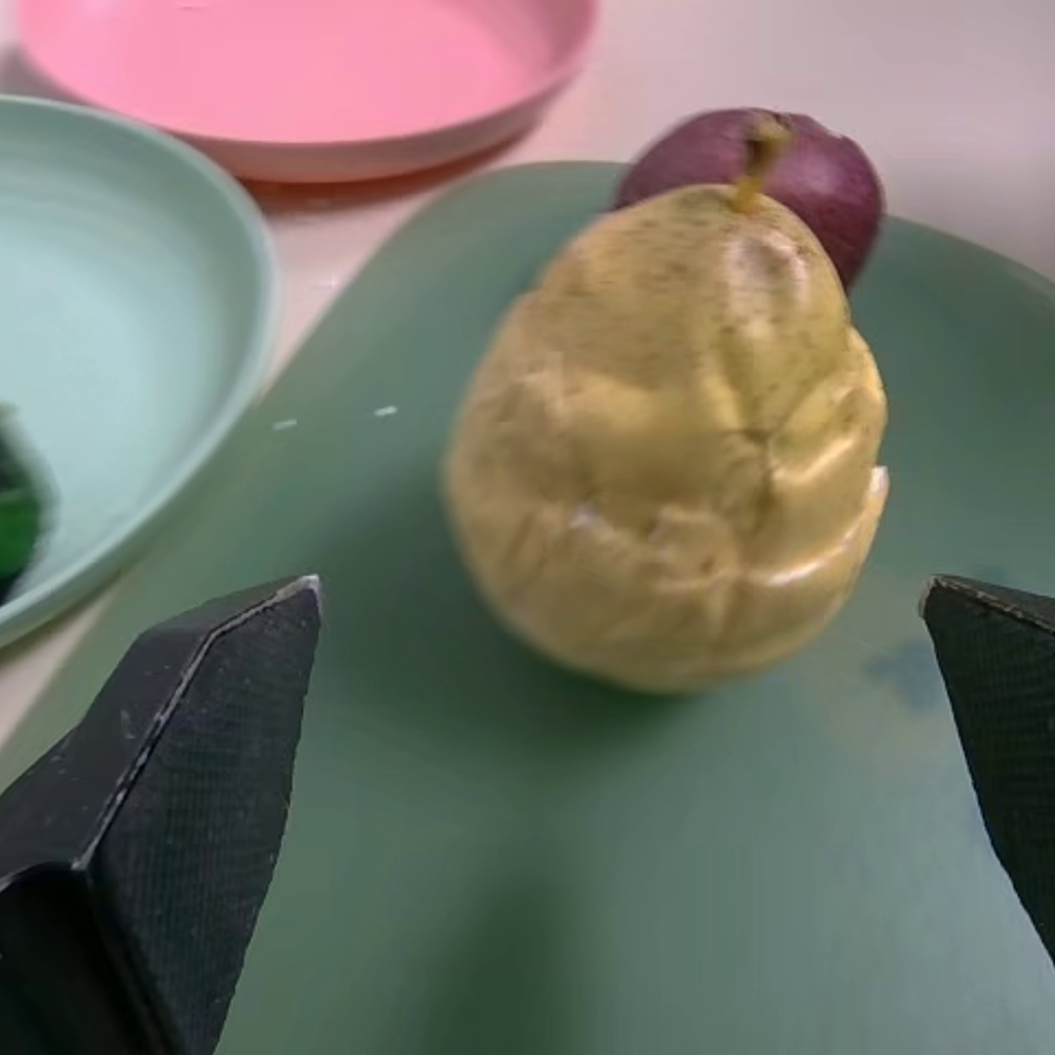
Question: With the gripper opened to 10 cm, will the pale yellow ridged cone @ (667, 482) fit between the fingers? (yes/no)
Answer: yes

